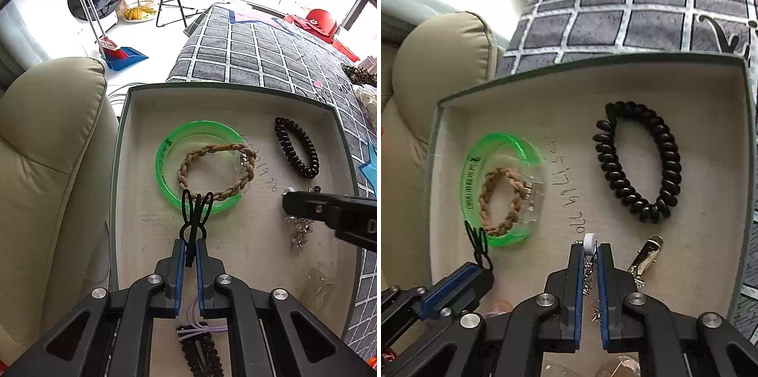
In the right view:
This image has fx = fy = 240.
Distance (the surface at column 457, row 233, the surface at column 684, row 229): 6.8 inches
closest between the silver clip near column 648, row 254 and the surface at column 457, row 233: the silver clip near column 648, row 254
the surface at column 709, row 180 observed depth: 4.2 inches
range the silver clip near column 648, row 254 to the surface at column 632, row 104: 3.1 inches
estimated depth of the surface at column 684, row 229: 4.4 inches
distance camera to the surface at column 632, row 104: 4.7 inches
the surface at column 488, row 293/the surface at column 717, row 215 closer to camera: the surface at column 717, row 215
depth of the surface at column 677, row 274: 4.4 inches
